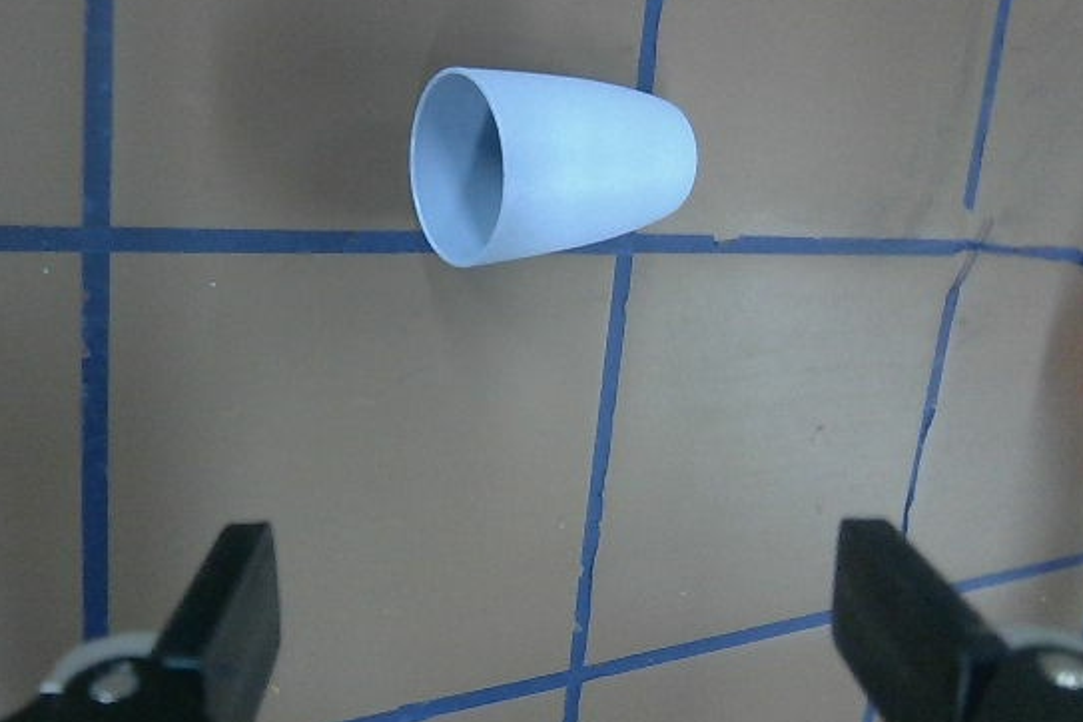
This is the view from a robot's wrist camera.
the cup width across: 68 millimetres
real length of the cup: 120 millimetres
